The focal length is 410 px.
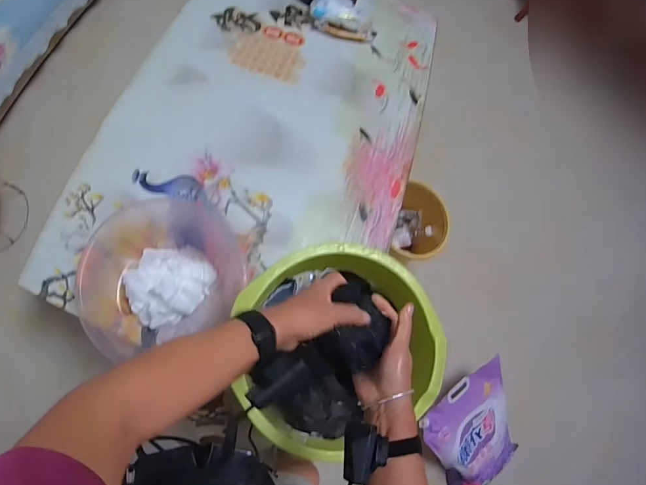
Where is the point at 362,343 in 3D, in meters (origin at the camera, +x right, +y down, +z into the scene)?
(0.050, 0.119, 0.476)

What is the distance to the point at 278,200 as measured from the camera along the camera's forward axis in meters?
0.946

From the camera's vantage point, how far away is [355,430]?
408mm

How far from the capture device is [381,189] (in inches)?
40.00

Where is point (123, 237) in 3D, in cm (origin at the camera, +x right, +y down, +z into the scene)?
(-43.4, -1.5, 81.2)

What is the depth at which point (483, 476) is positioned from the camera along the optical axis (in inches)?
46.15

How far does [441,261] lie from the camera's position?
128.4cm

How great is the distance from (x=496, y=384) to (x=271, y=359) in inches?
45.27

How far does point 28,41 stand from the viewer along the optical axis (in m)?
1.095

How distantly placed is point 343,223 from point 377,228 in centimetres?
8.6

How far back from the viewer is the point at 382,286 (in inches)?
30.96

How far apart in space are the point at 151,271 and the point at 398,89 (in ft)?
2.800

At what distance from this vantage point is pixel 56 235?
0.807 meters

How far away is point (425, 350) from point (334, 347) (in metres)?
0.318

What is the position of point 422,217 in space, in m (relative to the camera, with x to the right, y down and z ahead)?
(0.338, -0.085, 1.333)

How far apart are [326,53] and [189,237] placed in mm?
680

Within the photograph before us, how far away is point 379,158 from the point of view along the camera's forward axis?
1.039m
